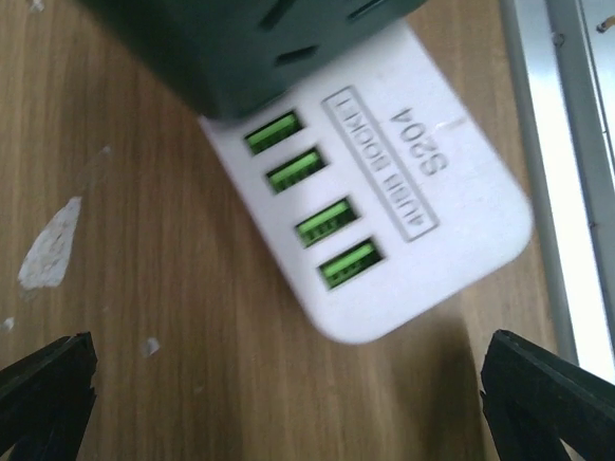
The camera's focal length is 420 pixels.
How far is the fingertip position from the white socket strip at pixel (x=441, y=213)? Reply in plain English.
1.9 inches.
